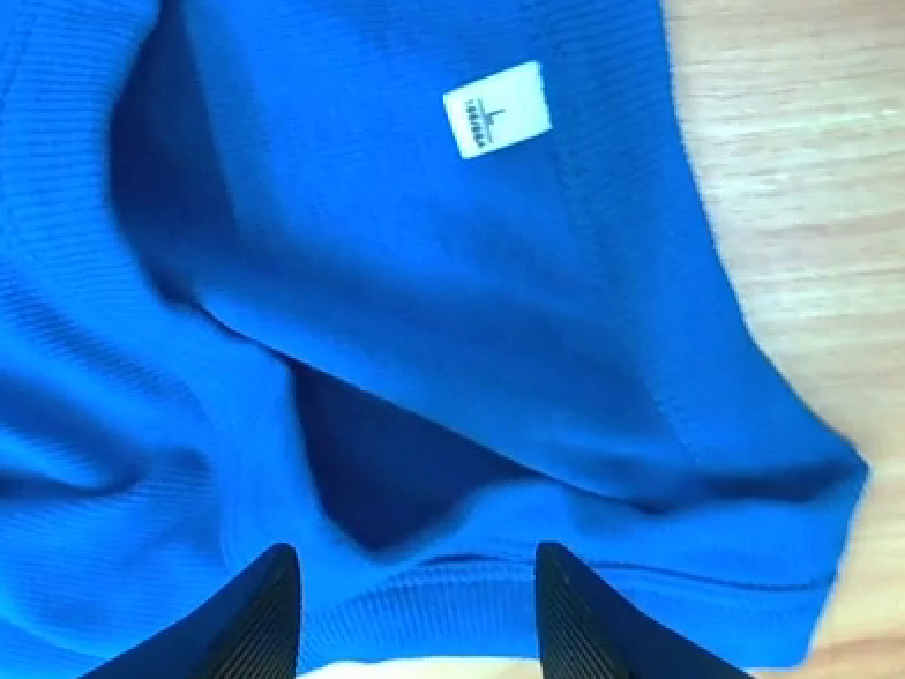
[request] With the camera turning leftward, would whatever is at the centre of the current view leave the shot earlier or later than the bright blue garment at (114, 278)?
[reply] earlier
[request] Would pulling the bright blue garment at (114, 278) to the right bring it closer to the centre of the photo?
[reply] yes
